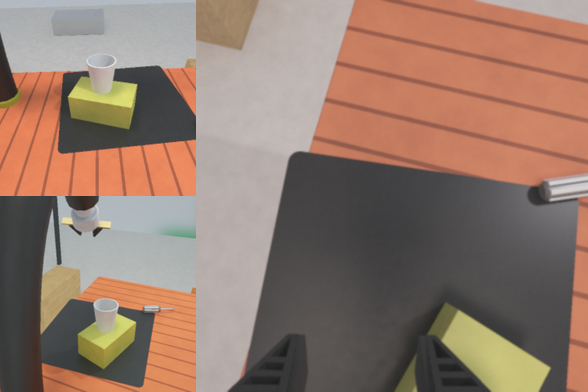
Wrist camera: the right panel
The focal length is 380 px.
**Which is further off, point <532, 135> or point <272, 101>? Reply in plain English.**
Point <272, 101> lies farther out.

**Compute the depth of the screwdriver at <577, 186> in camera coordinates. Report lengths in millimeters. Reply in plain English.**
436 millimeters.

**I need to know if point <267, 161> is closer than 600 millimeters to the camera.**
No.

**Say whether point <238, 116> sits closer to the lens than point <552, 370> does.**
No.

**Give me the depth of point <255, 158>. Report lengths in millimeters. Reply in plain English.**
About 1268 millimeters from the camera.

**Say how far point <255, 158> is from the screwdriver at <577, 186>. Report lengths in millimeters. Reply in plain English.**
Just about 1077 millimeters.

